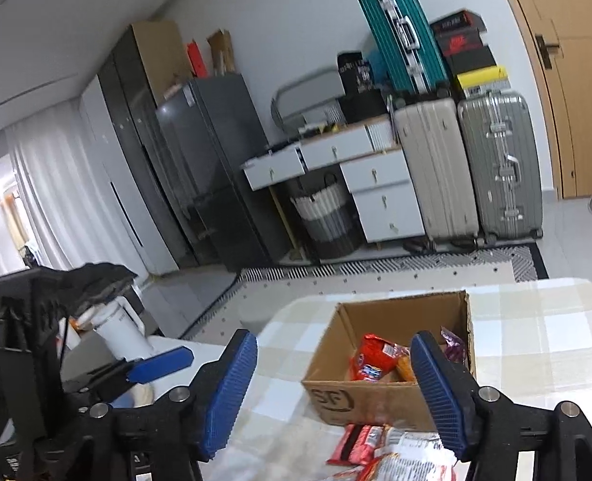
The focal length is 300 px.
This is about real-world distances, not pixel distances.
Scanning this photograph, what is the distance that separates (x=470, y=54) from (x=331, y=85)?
3.081 ft

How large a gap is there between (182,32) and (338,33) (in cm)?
150.6

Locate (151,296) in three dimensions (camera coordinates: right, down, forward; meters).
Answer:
(-1.498, 0.537, 2.760)

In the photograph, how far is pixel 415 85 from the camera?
1.286 metres

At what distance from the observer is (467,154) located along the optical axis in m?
1.242

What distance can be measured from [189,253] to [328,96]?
187.4 centimetres

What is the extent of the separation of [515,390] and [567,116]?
1.828 meters

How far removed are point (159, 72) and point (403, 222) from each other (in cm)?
225.6

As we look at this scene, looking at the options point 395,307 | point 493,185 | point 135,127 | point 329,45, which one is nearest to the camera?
point 395,307

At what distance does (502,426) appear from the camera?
5.2 centimetres

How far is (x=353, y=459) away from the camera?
10.06 inches

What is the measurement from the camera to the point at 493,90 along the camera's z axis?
3.538 feet

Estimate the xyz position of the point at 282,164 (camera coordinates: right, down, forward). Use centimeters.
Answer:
(-8.4, -44.5, 171.8)

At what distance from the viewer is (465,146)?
48.28 inches

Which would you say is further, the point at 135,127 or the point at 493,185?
the point at 135,127

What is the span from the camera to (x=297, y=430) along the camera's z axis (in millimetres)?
353

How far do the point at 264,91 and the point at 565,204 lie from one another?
2274 mm

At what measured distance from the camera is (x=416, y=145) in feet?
4.361

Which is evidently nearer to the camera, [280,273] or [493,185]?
[493,185]

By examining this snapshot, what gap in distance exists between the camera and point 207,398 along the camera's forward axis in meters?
0.079

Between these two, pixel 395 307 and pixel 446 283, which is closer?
pixel 395 307

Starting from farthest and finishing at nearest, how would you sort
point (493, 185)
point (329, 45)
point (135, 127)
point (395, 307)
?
point (135, 127) > point (329, 45) > point (493, 185) > point (395, 307)

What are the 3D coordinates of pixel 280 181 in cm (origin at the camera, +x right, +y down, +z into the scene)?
(-10.0, -35.9, 179.0)
